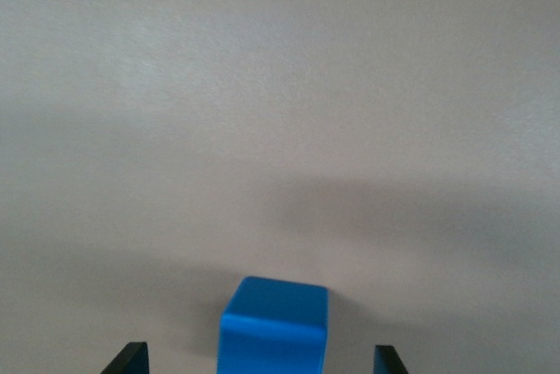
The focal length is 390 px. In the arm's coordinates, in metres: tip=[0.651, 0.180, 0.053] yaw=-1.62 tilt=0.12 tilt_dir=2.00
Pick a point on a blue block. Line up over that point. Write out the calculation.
Blue block: pixel (273, 326)
Going straight down, the gripper lands at: (266, 349)
Offset right in the image ≈ 0.004 m
Offset up in the image ≈ 0.010 m
Image right, in the arm's axes = (cos(yaw), sin(yaw)) = (cos(-1.62), sin(-1.62)) = (-0.049, -0.999)
Image up, in the arm's axes = (-sin(yaw), cos(yaw)) = (0.999, -0.049)
Move = offset right × image right + offset up × image up = 0.004 × (-0.049, -0.999) + 0.010 × (0.999, -0.049) = (0.010, -0.004) m
Goal = tip + move = (0.651, 0.180) + (0.010, -0.004) = (0.661, 0.176) m
Distance to move = √(0.010² + (-0.004)²) = 0.011 m
Lined up already (within 0.02 m)? 0.011 < 0.02, so yes
